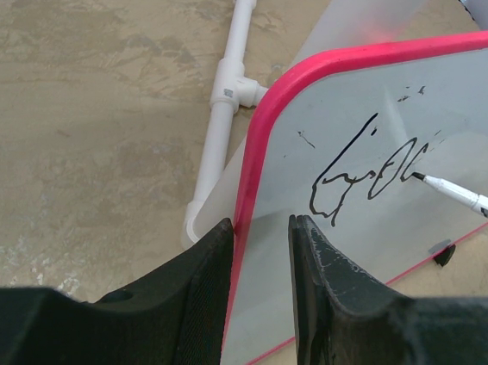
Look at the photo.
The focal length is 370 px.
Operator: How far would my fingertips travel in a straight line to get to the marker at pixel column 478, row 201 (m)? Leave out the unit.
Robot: 0.121
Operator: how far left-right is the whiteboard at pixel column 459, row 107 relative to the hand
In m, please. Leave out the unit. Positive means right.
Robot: 0.090
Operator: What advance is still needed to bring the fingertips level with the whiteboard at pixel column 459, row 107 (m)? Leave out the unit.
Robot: 0.055
